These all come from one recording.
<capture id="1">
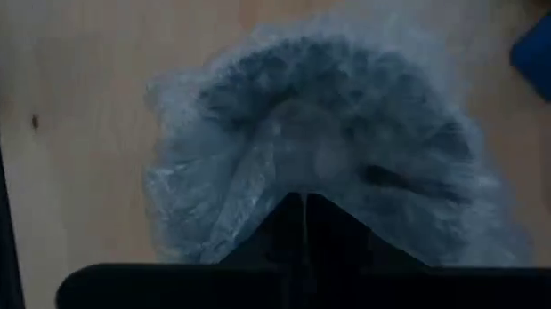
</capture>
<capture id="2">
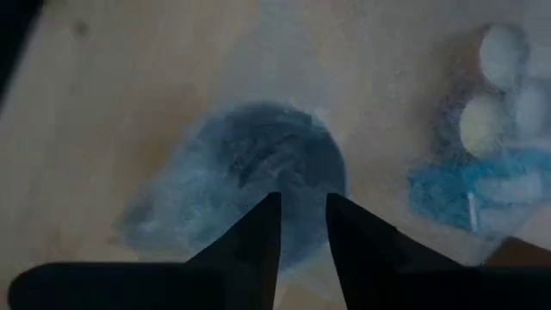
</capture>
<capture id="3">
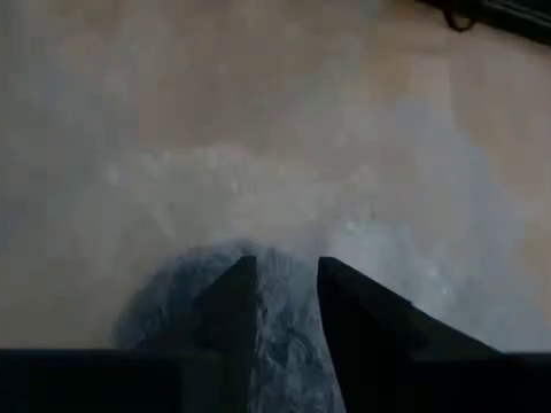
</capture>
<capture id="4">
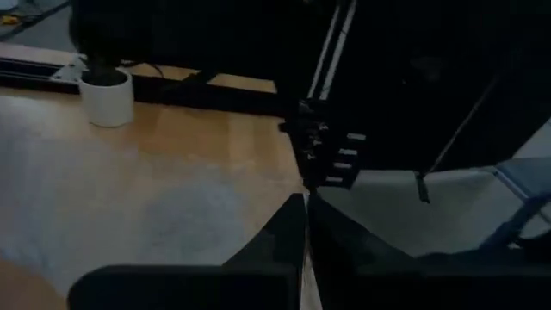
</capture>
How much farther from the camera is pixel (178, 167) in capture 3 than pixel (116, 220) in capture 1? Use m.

0.077 m.

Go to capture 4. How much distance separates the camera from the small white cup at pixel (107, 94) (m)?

0.429 m.

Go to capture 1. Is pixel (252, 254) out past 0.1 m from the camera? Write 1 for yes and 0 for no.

0

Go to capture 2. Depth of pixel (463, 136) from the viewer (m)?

0.250 m.

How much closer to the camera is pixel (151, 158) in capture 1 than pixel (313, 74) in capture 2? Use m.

0.065 m.

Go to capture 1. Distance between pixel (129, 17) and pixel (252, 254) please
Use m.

0.175 m.

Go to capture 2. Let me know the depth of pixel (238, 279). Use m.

0.035 m.

